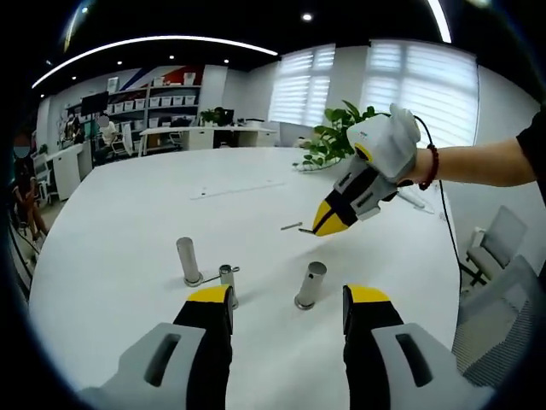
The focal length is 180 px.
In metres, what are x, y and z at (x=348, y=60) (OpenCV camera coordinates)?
(1.118, -2.540, 2.191)

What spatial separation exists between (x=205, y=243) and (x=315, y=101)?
356.6 cm

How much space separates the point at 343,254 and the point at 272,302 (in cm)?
16.1

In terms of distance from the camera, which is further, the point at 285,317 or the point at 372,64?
the point at 372,64

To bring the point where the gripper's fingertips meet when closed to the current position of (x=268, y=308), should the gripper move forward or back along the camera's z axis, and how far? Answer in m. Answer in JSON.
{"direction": "forward", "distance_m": 0.074}

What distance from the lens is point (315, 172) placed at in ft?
2.515

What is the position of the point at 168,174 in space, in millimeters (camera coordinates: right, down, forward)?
(-388, -111, 513)

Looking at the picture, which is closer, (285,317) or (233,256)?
(285,317)

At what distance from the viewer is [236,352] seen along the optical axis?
5.21 inches

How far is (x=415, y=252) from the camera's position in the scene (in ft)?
1.075

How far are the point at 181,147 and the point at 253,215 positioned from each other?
4.113m

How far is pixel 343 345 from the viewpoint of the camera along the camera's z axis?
0.491 feet

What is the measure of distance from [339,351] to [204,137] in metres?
2.989

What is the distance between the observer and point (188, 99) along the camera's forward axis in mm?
3855

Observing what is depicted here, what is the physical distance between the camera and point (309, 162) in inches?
27.85

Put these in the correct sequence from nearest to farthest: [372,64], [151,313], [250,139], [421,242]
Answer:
1. [151,313]
2. [421,242]
3. [372,64]
4. [250,139]

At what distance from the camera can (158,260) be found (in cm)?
21.2

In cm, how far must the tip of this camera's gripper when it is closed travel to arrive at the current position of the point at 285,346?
9.1

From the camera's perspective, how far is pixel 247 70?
4566mm

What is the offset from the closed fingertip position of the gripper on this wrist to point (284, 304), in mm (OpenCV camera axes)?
(-2, 59, 83)

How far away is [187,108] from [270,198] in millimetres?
5154

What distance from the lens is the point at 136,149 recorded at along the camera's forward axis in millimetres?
3135

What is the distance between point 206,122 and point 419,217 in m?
3.454

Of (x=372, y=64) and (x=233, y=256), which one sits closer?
(x=233, y=256)

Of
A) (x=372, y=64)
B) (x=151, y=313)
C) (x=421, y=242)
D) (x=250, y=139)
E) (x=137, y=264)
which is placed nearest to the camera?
(x=151, y=313)

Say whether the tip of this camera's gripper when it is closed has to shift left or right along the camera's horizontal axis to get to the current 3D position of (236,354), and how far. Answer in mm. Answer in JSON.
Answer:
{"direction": "left", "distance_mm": 50}

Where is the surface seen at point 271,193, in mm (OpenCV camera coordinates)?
(-32, -39, 491)
